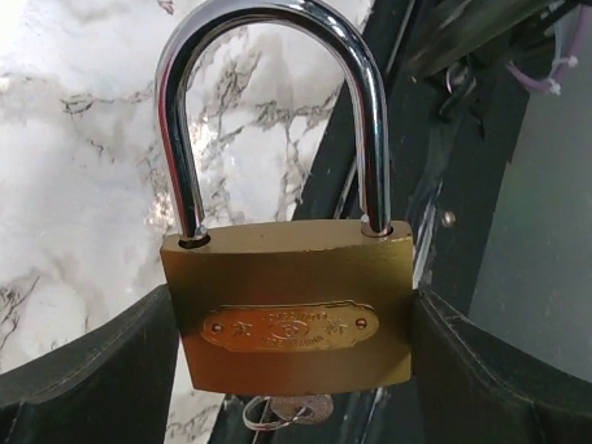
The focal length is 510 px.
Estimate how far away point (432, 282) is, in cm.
34.8
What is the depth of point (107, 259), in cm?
23.5
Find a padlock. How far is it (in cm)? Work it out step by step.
Location: (292, 308)
Edges: (175, 194), (389, 187)
Span in the image = √((389 - 175)² + (194 - 187)²) = 214 px
Actual span ≈ 5.4 cm
Depth = focal length × actual span / span in the image = 510 × 5.4 / 214 = 12.9 cm
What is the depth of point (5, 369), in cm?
21.1
